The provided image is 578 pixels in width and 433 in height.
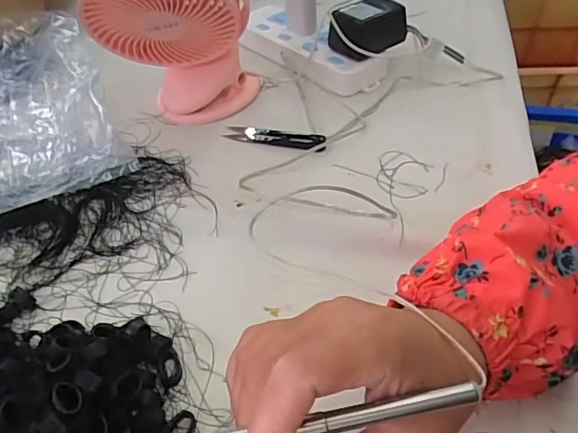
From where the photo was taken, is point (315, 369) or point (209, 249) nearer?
point (315, 369)

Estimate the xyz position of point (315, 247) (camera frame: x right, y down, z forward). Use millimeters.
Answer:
(20, 24, 385)

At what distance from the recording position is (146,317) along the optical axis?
1.156 feet

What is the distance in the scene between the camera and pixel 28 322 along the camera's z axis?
35.1 centimetres

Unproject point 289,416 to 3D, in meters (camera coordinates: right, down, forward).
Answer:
(0.000, 0.073, 0.185)

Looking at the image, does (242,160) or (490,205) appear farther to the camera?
(242,160)

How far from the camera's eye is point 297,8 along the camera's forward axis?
559 millimetres

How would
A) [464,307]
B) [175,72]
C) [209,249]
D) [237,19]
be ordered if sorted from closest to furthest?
[464,307], [209,249], [237,19], [175,72]

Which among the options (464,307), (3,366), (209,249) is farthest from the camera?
(209,249)

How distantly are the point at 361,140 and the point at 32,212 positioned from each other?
0.299m

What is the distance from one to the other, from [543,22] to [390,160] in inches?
54.82

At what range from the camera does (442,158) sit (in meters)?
0.457

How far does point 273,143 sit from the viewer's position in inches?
18.78

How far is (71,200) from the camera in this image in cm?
41.1

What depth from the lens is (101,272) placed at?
379 mm

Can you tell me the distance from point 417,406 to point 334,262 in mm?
175

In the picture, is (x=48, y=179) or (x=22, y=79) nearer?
(x=48, y=179)

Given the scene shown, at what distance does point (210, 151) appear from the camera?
47.5 cm

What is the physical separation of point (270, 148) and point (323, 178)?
0.065m

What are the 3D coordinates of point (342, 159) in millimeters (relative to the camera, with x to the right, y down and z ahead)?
(48, -52, 457)

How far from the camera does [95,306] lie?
360 mm

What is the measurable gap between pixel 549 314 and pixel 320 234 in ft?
0.568

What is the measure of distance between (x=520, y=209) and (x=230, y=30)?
0.954 ft
